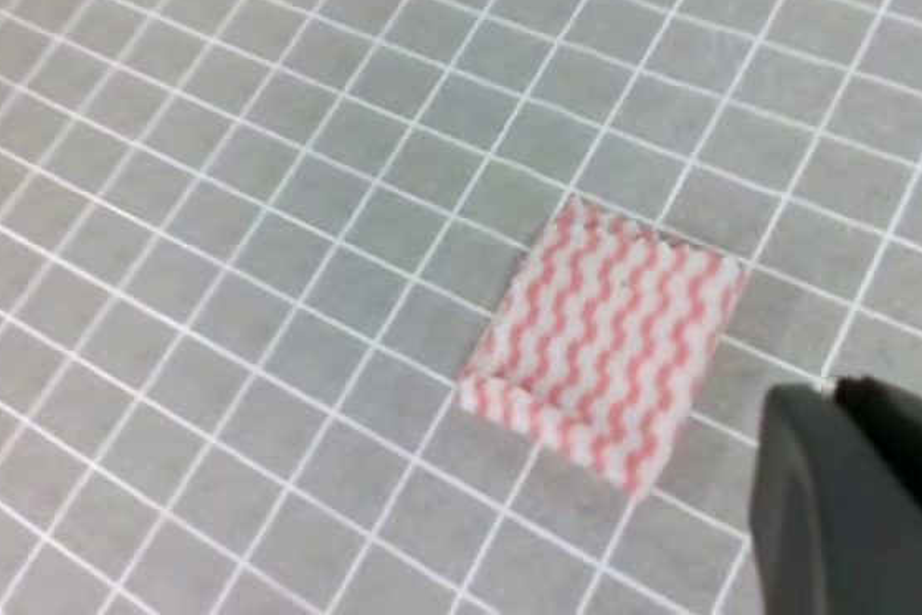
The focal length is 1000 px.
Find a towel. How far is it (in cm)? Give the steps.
Location: (608, 343)
Edge pixels: (547, 447), (661, 238)
Apparent span = sqrt((661 - 547)^2 + (447 - 238)^2) = 238 px
Real span ≈ 11.4 cm
Depth = focal length * real span / apparent span = 1000 * 11.4 / 238 = 47.9 cm
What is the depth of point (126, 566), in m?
0.47
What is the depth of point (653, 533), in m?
0.43
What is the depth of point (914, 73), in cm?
49.0
